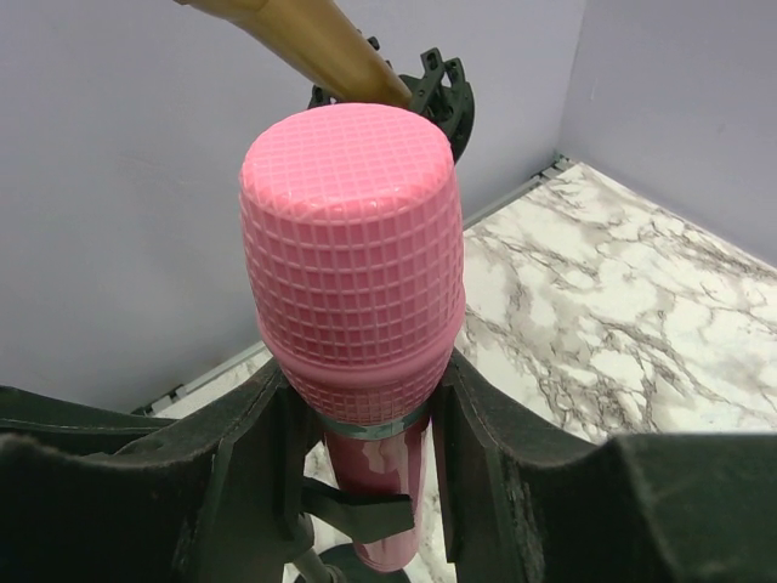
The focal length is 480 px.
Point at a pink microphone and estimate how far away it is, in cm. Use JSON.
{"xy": [352, 207], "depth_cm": 6.8}
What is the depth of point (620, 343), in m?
0.526
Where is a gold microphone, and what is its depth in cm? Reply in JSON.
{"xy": [308, 33], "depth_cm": 19.9}
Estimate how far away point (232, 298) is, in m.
0.544
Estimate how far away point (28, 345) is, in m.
0.432
